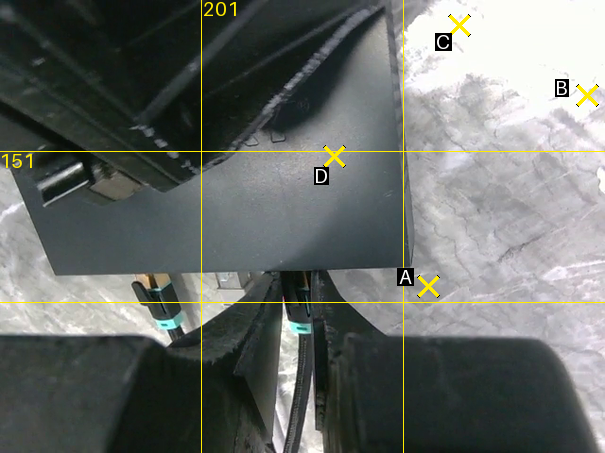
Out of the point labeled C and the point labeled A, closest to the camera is the point labeled C.
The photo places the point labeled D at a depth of 11.0 centimetres.
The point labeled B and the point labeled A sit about 8.0 centimetres from each other.
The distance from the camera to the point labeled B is 10.8 centimetres.
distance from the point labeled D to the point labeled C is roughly 5.5 centimetres
